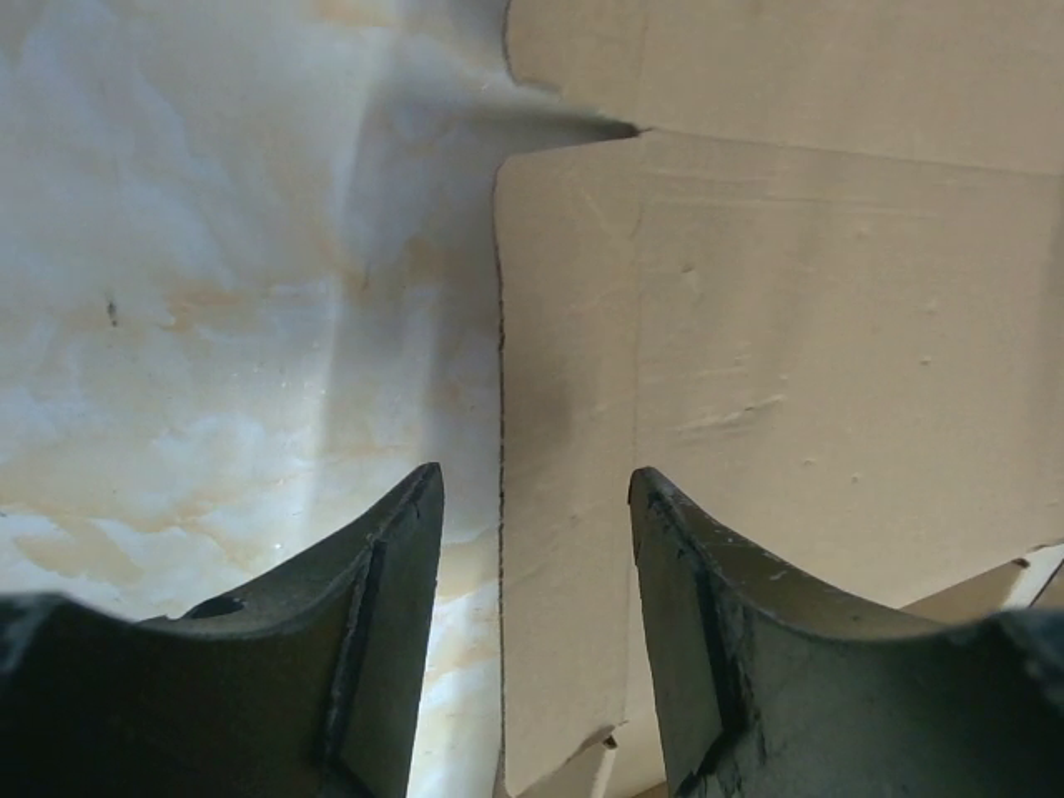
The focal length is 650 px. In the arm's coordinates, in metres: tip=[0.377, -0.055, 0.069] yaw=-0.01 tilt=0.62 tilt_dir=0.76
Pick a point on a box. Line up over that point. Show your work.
Box: pixel (785, 298)
Spot straight below the gripper: (462, 393)
Error right in the image: about 0.122 m
Error up in the image: about 0.013 m
Image right, in the arm's axes = (cos(yaw), sin(yaw)) = (cos(-0.01), sin(-0.01)) = (1.000, -0.010)
Image up, in the arm's axes = (-sin(yaw), cos(yaw)) = (0.010, 1.000)
Move = error right * image right + error up * image up = 0.122 * (1.000, -0.010) + 0.013 * (0.010, 1.000) = (0.122, 0.012) m
Target = tip + move = (0.377, -0.055) + (0.122, 0.012) = (0.499, -0.043) m
Distance to move = sqrt(0.122^2 + 0.012^2) = 0.123 m
Already lined up (within 0.02 m)? 0.123 >= 0.02, so no
